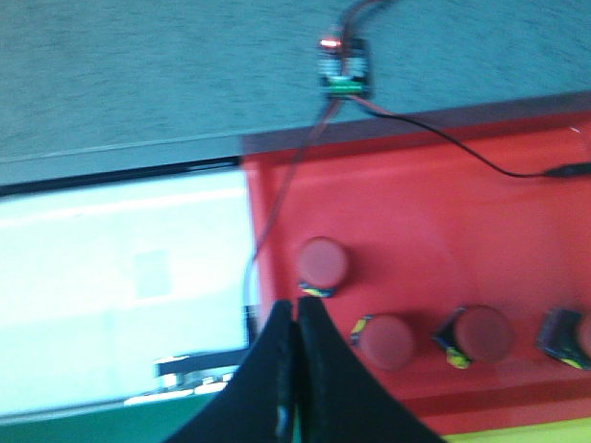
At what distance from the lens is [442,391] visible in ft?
1.268

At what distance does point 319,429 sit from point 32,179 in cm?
39.1

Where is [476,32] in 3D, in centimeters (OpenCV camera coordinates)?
(13.9, -14.6, 36.3)

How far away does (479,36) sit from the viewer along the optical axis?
362 mm

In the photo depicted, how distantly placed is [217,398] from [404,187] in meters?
0.377

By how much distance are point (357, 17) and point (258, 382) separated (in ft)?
1.145

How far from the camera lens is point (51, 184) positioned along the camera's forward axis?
17.48 inches

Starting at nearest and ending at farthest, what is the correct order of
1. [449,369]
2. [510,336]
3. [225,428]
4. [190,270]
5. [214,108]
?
[225,428]
[510,336]
[214,108]
[449,369]
[190,270]

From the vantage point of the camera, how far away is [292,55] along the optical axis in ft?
1.190

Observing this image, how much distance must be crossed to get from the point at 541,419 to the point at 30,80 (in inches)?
18.10

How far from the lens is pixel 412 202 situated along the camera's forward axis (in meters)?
0.426

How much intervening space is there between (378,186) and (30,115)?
0.949ft

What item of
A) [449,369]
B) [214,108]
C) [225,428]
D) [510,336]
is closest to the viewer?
[225,428]

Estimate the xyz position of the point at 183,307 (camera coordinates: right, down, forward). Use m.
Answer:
(-0.098, 0.074, 0.416)

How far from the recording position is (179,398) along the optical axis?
1.080 feet

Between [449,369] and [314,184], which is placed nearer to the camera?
[449,369]

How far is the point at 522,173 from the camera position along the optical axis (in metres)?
0.428

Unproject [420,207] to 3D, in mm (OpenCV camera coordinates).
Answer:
(112, -13, 425)

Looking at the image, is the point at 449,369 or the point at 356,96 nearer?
the point at 356,96

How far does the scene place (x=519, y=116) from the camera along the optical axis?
1.252 feet

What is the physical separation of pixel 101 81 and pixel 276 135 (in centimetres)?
14.1

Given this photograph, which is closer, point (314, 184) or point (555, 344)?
point (555, 344)

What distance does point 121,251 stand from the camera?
0.430 meters
